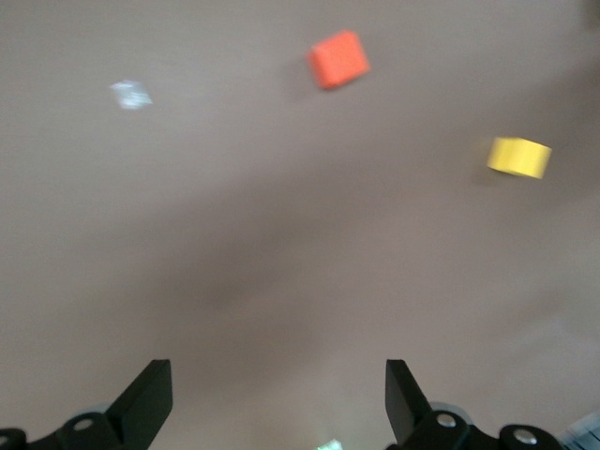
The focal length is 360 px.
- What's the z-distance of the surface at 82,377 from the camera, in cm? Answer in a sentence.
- It's roughly 50.9 centimetres from the lens.
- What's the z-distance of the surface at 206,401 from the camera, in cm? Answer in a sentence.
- It's roughly 56.5 centimetres from the lens.
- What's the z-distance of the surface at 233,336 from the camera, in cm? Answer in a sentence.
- It's roughly 55.0 centimetres from the lens.
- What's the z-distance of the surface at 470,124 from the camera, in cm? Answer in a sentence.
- It's roughly 56.4 centimetres from the lens.
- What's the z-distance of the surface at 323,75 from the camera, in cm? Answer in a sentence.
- It's roughly 46.8 centimetres from the lens.
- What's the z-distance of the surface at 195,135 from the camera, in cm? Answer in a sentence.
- It's roughly 47.3 centimetres from the lens.
